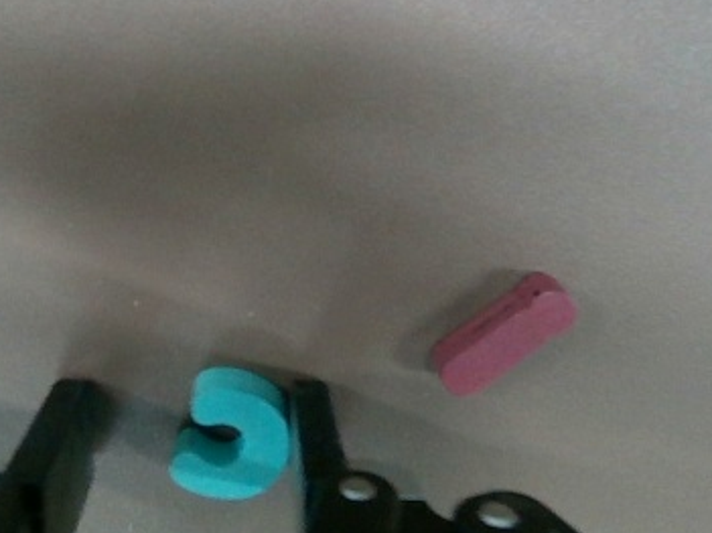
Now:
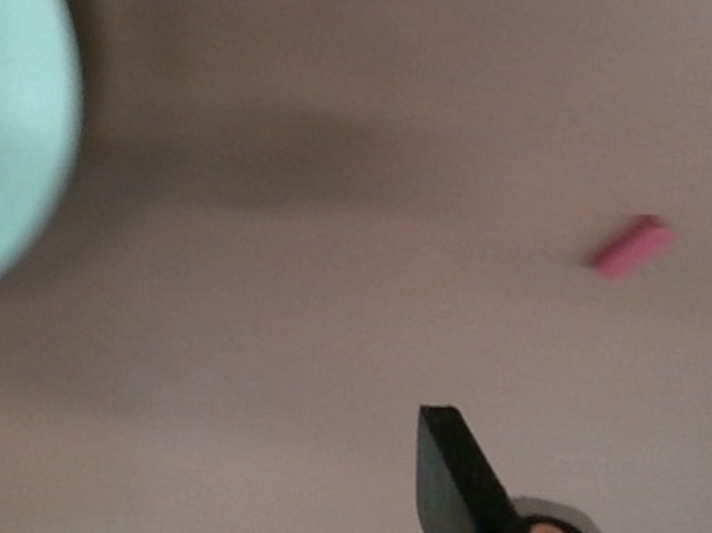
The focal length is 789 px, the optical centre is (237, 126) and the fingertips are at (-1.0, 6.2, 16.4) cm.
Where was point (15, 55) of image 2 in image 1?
out of view
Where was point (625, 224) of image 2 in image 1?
[489, 290]
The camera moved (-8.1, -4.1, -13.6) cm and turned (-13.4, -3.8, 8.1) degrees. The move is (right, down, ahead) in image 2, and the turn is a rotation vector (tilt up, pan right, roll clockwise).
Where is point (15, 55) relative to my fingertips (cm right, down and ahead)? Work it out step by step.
Match in image 1: out of view, so can't triangulate
Depth by eye ≈ 24.1 cm
Right of the camera = (x - centre x) * depth / focal length = (15 - 237) * 24.1 / 789 = -6.8 cm
Down from the camera = (y - centre y) * depth / focal length = (55 - 126) * 24.1 / 789 = -2.2 cm
Offset = (right, down, depth) - fingertips = (-6.8, -2.2, 24.1) - (-1.0, 6.2, 16.4) = (-5.8, -8.4, 7.7) cm
Between the fingers? no
